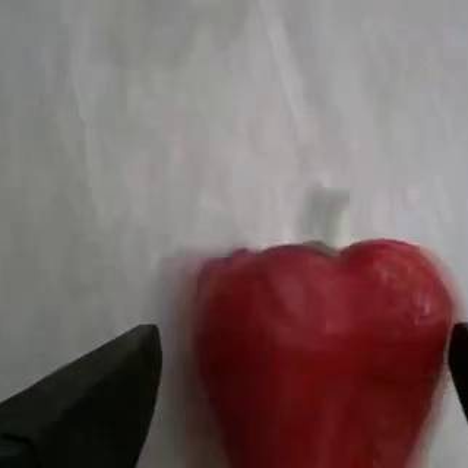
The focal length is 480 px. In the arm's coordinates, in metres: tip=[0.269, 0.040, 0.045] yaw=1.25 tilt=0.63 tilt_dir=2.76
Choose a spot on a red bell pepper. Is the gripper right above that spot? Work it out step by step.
Red bell pepper: at (322, 372)
Going straight down, the gripper lands at: (304, 347)
Error right in the picture ≈ 0.004 m
Error up in the picture ≈ -0.005 m
Picture right, in the arm's axes = (cos(yaw), sin(yaw)) = (cos(1.25), sin(1.25)) = (0.315, 0.949)
Picture up, in the arm's axes = (-sin(yaw), cos(yaw)) = (-0.949, 0.315)
Move = error right × picture right + error up × picture up = 0.004 × (0.315, 0.949) + (-0.005) × (-0.949, 0.315) = (0.006, 0.002) m
Goal = tip + move = (0.269, 0.040) + (0.006, 0.002) = (0.275, 0.042) m
Distance to move = √(0.006² + 0.002²) = 0.006 m
Lined up (within 0.02 m)? 0.006 < 0.02, so yes
